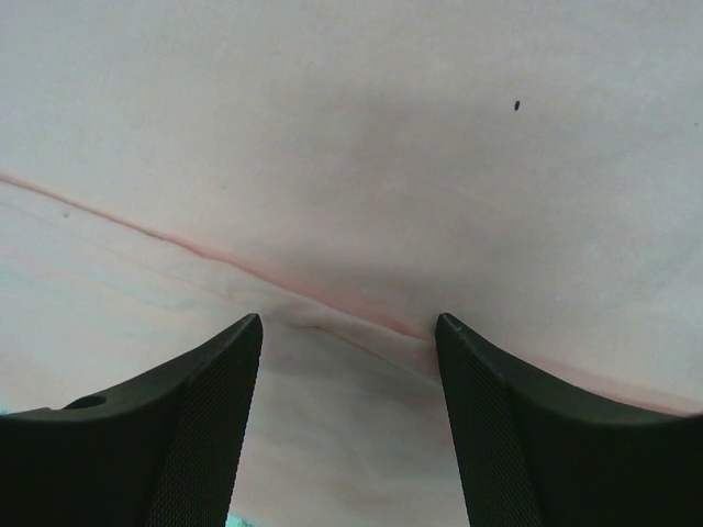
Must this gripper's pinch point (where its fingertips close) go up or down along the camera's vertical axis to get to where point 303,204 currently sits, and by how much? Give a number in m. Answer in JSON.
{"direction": "up", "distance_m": 0.041}

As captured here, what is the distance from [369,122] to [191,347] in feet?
0.370

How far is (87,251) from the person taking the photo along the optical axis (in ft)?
0.569

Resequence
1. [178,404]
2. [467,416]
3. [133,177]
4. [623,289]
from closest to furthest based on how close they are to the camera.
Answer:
[178,404] → [467,416] → [623,289] → [133,177]

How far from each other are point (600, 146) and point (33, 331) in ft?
0.769

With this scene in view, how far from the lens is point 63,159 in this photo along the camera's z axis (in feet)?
0.538

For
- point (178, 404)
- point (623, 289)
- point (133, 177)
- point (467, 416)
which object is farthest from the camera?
point (133, 177)

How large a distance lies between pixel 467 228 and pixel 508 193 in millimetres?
16

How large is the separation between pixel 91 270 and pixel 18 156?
0.170 ft

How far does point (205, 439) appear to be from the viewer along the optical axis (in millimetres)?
95

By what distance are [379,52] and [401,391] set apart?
0.382 feet

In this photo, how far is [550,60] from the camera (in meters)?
0.122

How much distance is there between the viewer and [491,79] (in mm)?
127

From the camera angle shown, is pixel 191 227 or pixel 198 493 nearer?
pixel 198 493

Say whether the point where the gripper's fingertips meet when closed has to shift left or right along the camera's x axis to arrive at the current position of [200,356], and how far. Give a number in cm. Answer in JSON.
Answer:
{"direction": "left", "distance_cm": 3.5}

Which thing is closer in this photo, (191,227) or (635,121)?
(635,121)

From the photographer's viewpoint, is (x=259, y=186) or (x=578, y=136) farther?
(x=259, y=186)

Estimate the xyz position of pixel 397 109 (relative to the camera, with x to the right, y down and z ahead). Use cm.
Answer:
(1.4, -5.0, 13.5)

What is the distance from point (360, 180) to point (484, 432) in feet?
0.279

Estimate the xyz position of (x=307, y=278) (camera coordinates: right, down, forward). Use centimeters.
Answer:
(-1.6, 0.4, 15.7)

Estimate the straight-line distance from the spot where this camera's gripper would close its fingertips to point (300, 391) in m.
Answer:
0.041

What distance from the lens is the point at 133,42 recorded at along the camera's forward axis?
0.478 ft

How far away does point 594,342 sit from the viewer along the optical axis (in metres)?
0.142

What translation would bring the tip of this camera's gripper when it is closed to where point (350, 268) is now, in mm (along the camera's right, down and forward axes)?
(1, -19, 3)

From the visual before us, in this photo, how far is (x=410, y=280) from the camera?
0.489 ft

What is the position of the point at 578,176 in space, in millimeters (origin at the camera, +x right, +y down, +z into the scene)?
(68, -28, 129)

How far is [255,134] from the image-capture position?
0.146 meters
